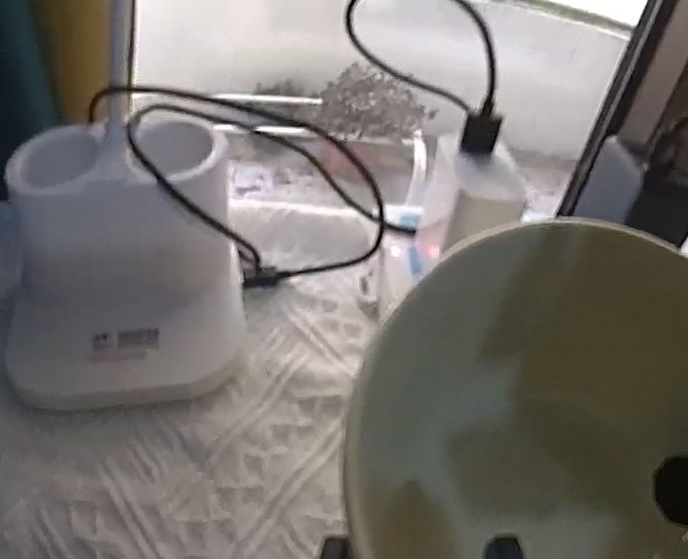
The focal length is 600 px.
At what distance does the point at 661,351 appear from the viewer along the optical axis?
5.78 inches

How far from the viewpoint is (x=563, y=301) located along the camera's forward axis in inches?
5.88

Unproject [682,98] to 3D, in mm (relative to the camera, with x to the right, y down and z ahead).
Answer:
(215, -132, 340)

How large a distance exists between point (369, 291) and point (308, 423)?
76 millimetres

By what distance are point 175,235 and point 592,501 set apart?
0.170m

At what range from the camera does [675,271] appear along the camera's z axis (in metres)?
0.139

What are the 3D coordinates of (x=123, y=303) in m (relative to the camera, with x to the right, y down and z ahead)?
(-0.087, 0.007, 0.227)

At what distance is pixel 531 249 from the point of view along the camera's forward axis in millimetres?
142

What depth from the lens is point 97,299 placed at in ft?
0.733

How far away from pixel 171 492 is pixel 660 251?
0.170 meters

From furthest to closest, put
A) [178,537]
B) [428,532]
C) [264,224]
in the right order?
1. [264,224]
2. [178,537]
3. [428,532]

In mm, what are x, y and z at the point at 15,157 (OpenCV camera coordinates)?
(-131, -54, 211)

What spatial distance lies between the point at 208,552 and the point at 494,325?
0.381 feet

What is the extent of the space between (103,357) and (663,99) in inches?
14.29

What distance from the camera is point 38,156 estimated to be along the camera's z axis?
21.6cm

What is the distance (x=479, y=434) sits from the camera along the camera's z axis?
0.153m

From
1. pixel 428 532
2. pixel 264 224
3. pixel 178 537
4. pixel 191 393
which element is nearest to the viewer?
pixel 428 532

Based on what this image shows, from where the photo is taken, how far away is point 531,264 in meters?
0.144

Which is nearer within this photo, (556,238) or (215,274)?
(556,238)

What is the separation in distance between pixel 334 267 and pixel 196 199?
0.258ft

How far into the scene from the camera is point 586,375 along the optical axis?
0.155m

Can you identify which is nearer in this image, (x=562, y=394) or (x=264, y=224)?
(x=562, y=394)
